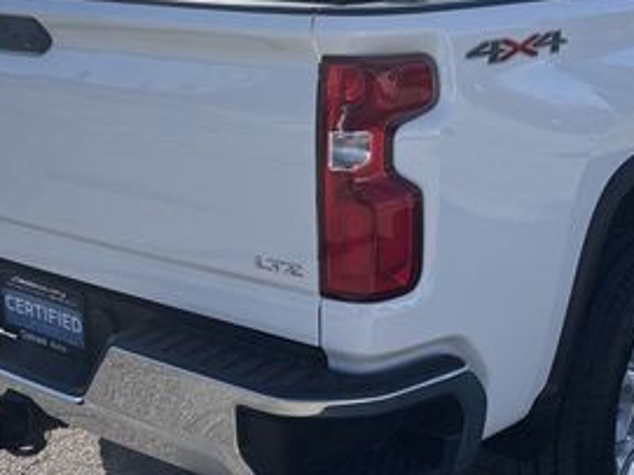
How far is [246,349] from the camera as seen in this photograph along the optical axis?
254cm

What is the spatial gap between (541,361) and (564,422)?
29 centimetres

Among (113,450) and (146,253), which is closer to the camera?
(146,253)

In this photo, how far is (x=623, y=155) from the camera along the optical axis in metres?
2.88

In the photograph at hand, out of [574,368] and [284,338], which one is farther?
[574,368]

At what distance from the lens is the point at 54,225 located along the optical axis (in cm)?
288

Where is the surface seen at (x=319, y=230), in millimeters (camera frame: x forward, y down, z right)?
(2344, -15, 6)

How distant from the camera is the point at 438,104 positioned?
2.33 metres

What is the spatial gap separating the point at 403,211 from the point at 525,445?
37.1 inches

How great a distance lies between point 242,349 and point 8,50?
0.98 meters

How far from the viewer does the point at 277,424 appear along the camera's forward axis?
2396 millimetres

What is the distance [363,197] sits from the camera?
2.31 m

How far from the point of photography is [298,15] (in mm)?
2270

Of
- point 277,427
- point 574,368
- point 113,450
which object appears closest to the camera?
point 277,427

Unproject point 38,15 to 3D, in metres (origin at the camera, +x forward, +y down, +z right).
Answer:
(2.72, -0.52, -0.65)

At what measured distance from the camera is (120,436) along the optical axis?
2.72m

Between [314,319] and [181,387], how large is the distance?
326 mm

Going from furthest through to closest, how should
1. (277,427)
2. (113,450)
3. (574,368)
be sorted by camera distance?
(113,450) → (574,368) → (277,427)

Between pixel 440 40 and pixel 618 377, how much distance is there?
3.76 feet

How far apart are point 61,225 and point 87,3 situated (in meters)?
0.56

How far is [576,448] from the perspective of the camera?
2.98m

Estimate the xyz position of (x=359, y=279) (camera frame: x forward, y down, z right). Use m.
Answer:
(2.35, 0.08, 0.09)
